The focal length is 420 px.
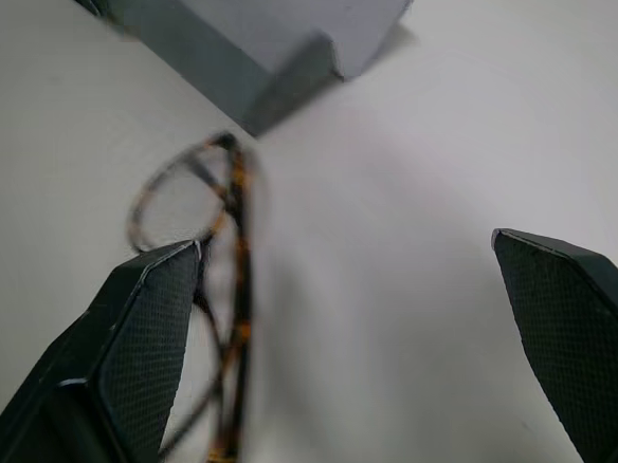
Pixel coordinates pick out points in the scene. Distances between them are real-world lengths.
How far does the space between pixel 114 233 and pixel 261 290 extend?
6.2cm

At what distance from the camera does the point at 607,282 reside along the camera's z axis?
0.068 meters

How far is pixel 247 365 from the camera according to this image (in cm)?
14.0

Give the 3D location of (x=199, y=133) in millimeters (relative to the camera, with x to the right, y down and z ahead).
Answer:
(-50, -45, 191)

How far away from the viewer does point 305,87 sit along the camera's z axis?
0.659 feet

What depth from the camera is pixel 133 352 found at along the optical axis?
6.6 cm

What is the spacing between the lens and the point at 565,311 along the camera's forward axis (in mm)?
74

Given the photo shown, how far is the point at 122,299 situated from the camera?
0.067 metres

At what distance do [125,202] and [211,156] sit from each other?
0.041 meters

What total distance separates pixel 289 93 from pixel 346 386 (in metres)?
0.128

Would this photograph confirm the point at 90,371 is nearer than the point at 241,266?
Yes

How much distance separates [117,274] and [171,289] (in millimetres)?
13

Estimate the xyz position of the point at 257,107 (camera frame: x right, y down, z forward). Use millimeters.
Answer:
(-22, -53, 177)

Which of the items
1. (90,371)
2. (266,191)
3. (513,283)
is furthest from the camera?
(266,191)

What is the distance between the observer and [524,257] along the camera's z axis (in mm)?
89

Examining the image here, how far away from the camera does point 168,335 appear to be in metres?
0.081

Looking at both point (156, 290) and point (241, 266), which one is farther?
point (241, 266)

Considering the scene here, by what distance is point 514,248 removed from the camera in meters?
0.093

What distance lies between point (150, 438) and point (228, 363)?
6.8 centimetres

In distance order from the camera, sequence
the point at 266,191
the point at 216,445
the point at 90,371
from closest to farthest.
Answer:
the point at 90,371 < the point at 216,445 < the point at 266,191

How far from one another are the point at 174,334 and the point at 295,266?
0.261ft

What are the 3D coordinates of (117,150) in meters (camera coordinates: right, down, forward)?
(-0.084, -0.036, 0.182)

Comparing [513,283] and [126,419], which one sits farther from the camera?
[513,283]
